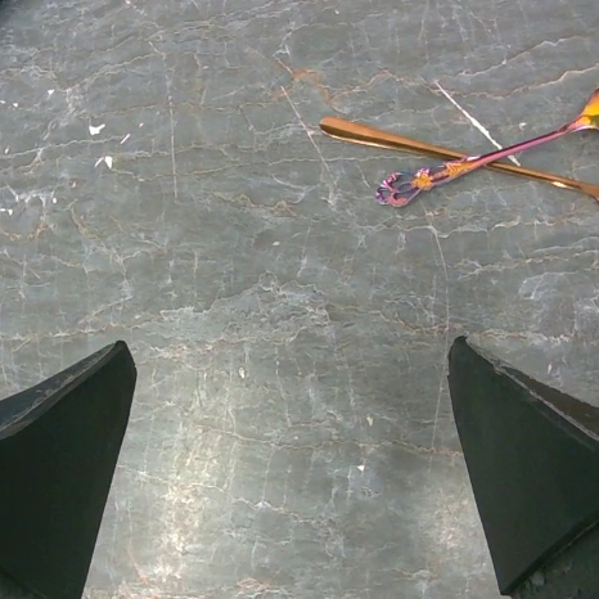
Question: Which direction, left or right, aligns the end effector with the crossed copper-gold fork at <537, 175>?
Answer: right

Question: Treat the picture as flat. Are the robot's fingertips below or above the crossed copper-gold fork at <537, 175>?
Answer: below

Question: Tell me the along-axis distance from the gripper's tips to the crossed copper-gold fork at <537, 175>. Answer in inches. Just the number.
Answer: 6.0

